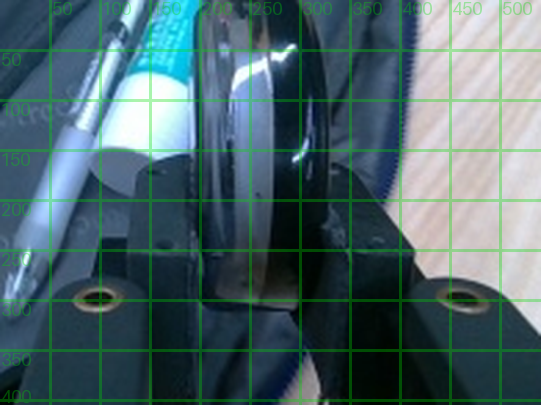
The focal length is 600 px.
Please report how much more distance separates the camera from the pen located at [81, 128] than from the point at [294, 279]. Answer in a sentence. Relative to the camera, the pen located at [81, 128] is deeper than the point at [294, 279] by 8 centimeters.
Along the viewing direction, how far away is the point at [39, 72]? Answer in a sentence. The point at [39, 72] lies at roughly 18 centimeters from the camera.
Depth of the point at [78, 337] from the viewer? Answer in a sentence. From the lens, the point at [78, 337] is about 6 centimeters away.
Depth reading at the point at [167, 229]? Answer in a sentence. The point at [167, 229] lies at roughly 8 centimeters from the camera.
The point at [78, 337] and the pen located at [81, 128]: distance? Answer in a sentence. As the crow flies, the point at [78, 337] to the pen located at [81, 128] is 11 centimeters.
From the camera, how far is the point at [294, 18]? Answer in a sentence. The distance from the camera to the point at [294, 18] is 9 centimeters.
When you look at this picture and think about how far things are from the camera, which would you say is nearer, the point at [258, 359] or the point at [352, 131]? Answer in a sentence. The nearer to the camera, of the point at [258, 359] and the point at [352, 131], is the point at [258, 359].
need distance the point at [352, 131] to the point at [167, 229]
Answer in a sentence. The point at [167, 229] lies at a distance from the point at [352, 131] of about 10 centimeters.
